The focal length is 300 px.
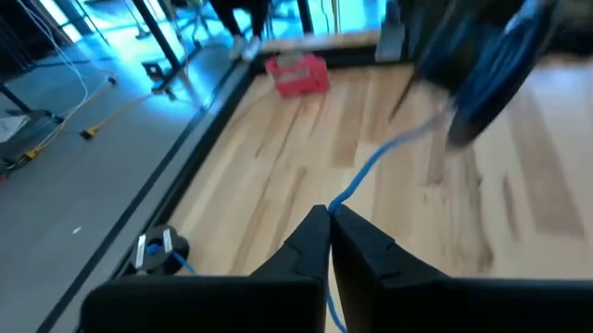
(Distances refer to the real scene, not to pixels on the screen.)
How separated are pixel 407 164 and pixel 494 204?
0.120 m

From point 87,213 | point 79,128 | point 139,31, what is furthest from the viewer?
point 139,31

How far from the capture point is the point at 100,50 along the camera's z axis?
4076 mm

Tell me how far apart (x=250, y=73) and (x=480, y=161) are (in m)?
0.529

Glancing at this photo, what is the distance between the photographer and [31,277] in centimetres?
165.7

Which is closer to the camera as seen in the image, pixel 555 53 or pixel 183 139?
pixel 555 53

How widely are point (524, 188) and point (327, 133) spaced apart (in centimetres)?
29.0

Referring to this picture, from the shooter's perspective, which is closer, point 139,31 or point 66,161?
point 66,161

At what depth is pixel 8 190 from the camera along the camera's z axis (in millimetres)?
2355

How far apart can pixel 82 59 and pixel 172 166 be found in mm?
3288

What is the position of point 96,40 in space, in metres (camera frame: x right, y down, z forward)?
(-2.934, -1.883, 4.298)

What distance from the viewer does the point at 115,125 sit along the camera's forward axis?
2644mm

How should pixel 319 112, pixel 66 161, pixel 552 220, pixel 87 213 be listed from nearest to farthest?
pixel 552 220, pixel 319 112, pixel 87 213, pixel 66 161

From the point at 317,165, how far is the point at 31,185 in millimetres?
2823

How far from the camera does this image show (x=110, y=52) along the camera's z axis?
13.020 ft

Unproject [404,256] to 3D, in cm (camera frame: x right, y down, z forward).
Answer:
(2.3, 1.9, 6.7)

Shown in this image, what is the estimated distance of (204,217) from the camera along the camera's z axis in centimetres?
46.6

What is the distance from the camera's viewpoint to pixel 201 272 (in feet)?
1.319

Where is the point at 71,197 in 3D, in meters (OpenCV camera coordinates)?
(-1.601, 0.193, 2.088)

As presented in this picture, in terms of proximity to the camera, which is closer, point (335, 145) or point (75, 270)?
point (335, 145)

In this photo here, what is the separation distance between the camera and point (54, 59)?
13.484 feet

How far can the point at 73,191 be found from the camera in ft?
7.005

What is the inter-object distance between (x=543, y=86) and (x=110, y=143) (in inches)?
109.15
